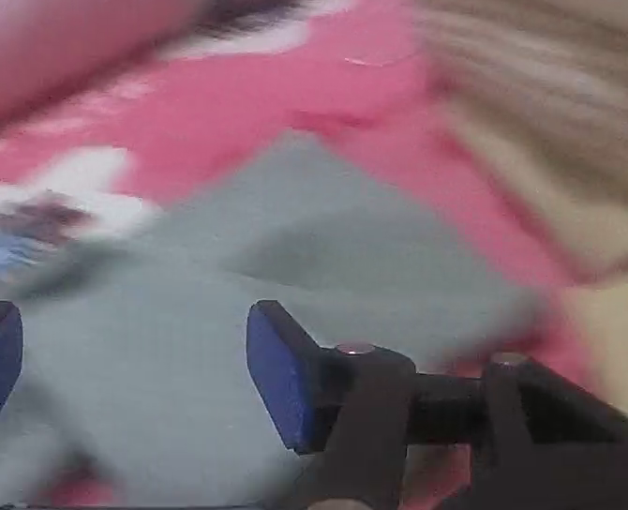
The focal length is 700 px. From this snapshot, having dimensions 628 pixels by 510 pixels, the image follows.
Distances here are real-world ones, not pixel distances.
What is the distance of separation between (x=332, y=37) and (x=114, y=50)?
8.25 inches

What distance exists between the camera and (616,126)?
268 millimetres

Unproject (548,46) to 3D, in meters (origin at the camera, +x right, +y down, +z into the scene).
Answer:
(0.114, -0.092, 0.307)

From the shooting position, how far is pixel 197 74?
2.050ft

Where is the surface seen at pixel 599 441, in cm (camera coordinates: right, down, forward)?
(3.7, 2.4, 8.2)

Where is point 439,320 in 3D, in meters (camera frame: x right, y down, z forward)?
(0.055, 0.029, 0.301)

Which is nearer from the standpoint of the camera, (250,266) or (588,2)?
(588,2)

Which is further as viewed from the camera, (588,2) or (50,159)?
(50,159)

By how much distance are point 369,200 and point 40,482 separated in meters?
0.229

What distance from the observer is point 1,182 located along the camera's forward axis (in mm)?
526

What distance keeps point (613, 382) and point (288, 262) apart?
179mm

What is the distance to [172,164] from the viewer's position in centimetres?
49.9

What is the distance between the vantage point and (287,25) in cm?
68.2

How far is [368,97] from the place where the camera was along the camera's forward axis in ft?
1.723

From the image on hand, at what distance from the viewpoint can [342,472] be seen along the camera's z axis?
7.2 cm

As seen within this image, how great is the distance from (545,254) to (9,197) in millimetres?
391

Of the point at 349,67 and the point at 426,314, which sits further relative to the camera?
the point at 349,67

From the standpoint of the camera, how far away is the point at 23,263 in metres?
0.431

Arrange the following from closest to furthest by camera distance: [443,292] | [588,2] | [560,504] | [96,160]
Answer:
[560,504] → [588,2] → [443,292] → [96,160]

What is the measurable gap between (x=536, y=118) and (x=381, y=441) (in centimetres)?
30.4

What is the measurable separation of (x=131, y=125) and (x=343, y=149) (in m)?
0.201

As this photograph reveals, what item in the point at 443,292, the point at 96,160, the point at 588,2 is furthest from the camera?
the point at 96,160

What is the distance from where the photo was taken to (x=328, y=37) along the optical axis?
0.639 metres
